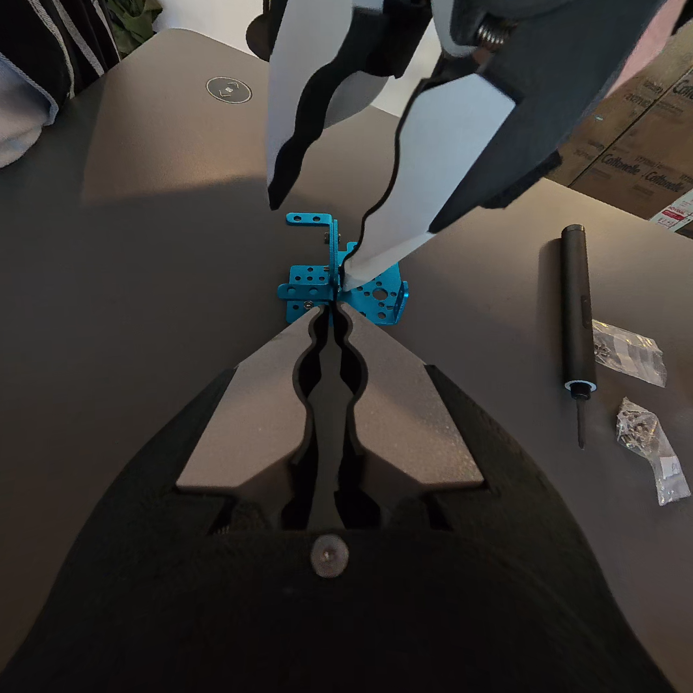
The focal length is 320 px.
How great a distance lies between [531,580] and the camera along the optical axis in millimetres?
50

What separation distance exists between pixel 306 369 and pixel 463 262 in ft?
0.59

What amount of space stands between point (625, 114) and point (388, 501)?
2887 millimetres

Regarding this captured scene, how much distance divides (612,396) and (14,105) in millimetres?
381

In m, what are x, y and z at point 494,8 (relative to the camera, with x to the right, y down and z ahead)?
(0.032, -0.073, 0.067)

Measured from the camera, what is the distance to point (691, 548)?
0.19 m

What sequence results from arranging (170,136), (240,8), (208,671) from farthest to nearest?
1. (240,8)
2. (170,136)
3. (208,671)

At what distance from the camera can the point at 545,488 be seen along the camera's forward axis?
0.07 meters

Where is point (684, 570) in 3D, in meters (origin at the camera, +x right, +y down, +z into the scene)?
(0.177, 0.117, 0.181)

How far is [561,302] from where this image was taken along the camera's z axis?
9.72 inches

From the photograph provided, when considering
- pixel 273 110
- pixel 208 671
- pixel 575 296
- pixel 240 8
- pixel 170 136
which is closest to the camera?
pixel 208 671

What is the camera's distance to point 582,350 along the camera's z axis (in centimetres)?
21.0

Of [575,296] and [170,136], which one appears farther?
[575,296]

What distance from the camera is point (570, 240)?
26.5 centimetres

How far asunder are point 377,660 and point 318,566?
1.4 cm

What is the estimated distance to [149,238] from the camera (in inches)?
6.75

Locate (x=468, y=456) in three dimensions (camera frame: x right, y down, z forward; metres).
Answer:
(0.026, 0.024, 0.072)

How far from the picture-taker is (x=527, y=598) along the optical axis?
4.8cm

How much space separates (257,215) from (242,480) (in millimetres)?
178

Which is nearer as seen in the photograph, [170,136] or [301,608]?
[301,608]

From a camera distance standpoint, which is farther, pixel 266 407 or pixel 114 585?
pixel 266 407

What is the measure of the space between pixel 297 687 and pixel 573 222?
374 mm

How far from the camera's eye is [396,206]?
4.30 inches
